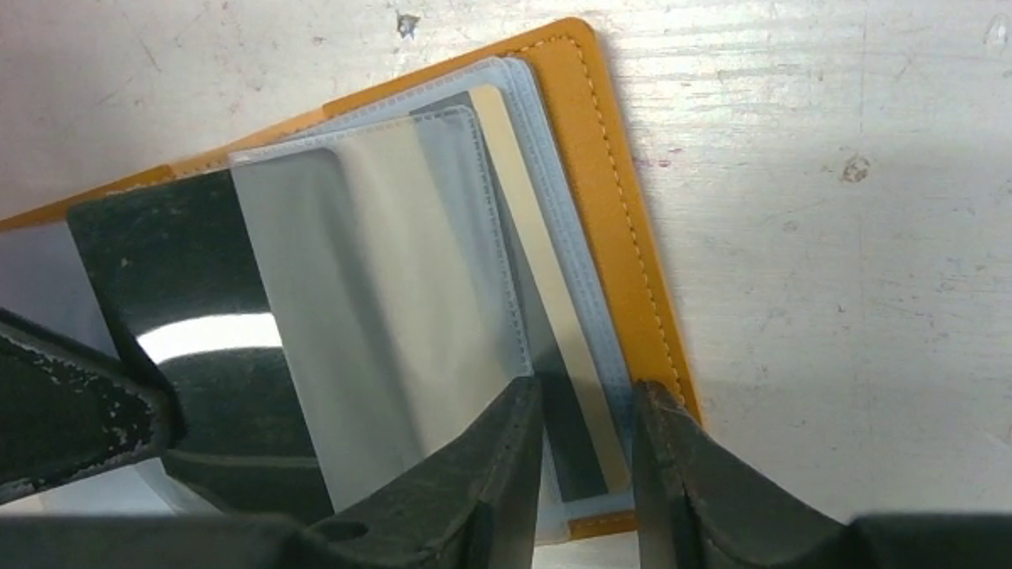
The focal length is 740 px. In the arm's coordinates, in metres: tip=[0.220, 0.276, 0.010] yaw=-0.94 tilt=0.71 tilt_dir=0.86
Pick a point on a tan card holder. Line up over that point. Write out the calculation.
Tan card holder: pixel (625, 206)
Going straight down, the gripper lands at: (588, 392)
Gap right in the picture ≈ 0.008 m
Gap up in the picture ≈ 0.038 m
Picture right, in the arm's axes = (cos(yaw), sin(yaw)) = (cos(-0.94), sin(-0.94)) = (0.590, -0.808)
Picture up, in the arm's axes = (-sin(yaw), cos(yaw)) = (0.808, 0.590)
Move = gap right × picture right + gap up × picture up = 0.008 × (0.590, -0.808) + 0.038 × (0.808, 0.590) = (0.035, 0.016) m
New position = tip + move = (0.220, 0.276) + (0.035, 0.016) = (0.255, 0.292) m
Length of the move = √(0.035² + 0.016²) = 0.038 m
Already lined up (within 0.02 m)? 0.038 ≥ 0.02, so no
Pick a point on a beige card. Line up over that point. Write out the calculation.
Beige card: pixel (548, 265)
Going straight down, the gripper lands at: (588, 392)
Gap right in the picture ≈ -0.008 m
Gap up in the picture ≈ 0.027 m
Picture right, in the arm's axes = (cos(yaw), sin(yaw)) = (cos(-0.94), sin(-0.94)) = (0.590, -0.808)
Picture up, in the arm's axes = (-sin(yaw), cos(yaw)) = (0.808, 0.590)
Move = gap right × picture right + gap up × picture up = -0.008 × (0.590, -0.808) + 0.027 × (0.808, 0.590) = (0.017, 0.022) m
New position = tip + move = (0.220, 0.276) + (0.017, 0.022) = (0.237, 0.298) m
Length of the move = √(0.017² + 0.022²) = 0.028 m
Already lined up (within 0.02 m)? 0.028 ≥ 0.02, so no
